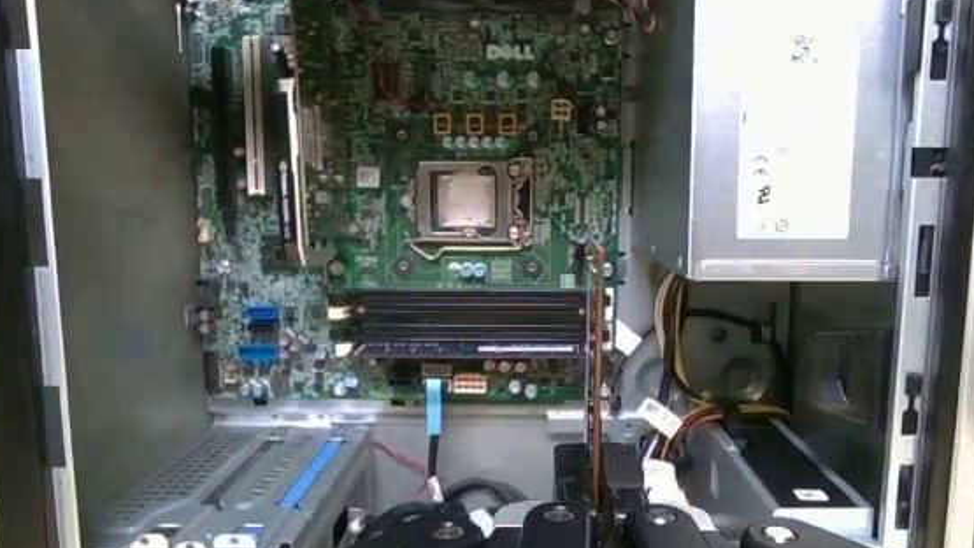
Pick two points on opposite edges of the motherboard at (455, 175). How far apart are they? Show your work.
Real span ≈ 24.5 cm
Endpoints: (195, 175), (622, 175)
Span in the image = 622 − 195 = 427 px
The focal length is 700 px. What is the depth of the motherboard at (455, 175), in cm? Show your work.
Depth = focal length × real span ÷ span in the image = 700 × 24.5 ÷ 427 = 40.2 cm
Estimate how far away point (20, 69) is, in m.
0.241
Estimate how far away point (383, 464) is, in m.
0.439
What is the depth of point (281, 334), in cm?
41.0
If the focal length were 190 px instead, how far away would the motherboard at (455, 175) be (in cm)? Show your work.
Depth = focal length × real span ÷ span in the image = 190 × 24.5 ÷ 427 = 10.9 cm
